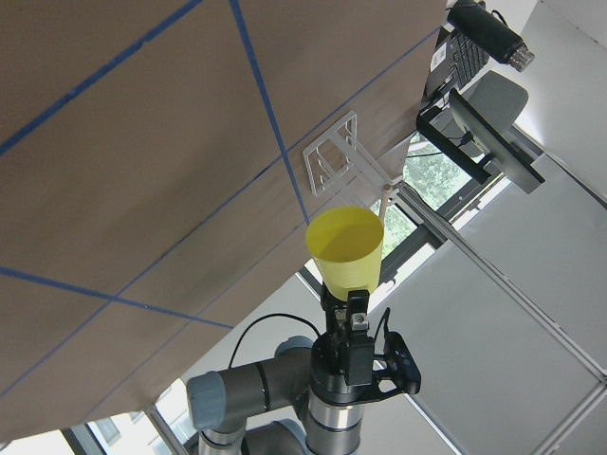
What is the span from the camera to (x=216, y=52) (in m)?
0.50

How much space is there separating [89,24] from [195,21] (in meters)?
0.11

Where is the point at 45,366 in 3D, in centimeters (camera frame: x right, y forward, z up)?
(-46.1, 78.5, -24.4)

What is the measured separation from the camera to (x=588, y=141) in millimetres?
2583

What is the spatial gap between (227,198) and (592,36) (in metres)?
2.18

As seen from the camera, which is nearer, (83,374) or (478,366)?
(83,374)

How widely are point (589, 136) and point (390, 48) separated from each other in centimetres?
232.2

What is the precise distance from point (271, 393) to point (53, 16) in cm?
60.8

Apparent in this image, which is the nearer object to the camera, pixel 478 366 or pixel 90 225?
pixel 90 225

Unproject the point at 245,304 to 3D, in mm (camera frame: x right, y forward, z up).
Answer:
(-188, 1412, -239)

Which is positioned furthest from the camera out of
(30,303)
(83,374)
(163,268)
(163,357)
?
(163,357)

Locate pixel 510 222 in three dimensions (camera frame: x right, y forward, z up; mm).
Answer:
(1313, 2803, 49)

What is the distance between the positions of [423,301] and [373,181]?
2023mm

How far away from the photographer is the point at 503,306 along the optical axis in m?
2.63

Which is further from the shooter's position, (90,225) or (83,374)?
(83,374)

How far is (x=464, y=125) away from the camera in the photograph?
1.24 meters

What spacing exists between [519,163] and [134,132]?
0.90 metres

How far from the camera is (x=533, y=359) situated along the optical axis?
2.54 meters

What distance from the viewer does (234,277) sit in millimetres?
1143

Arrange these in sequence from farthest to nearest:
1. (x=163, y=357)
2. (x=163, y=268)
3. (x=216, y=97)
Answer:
(x=163, y=357), (x=163, y=268), (x=216, y=97)

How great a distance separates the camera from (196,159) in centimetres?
63.6

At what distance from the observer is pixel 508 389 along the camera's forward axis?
2.51 metres

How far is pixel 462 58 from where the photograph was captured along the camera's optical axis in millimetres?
1235
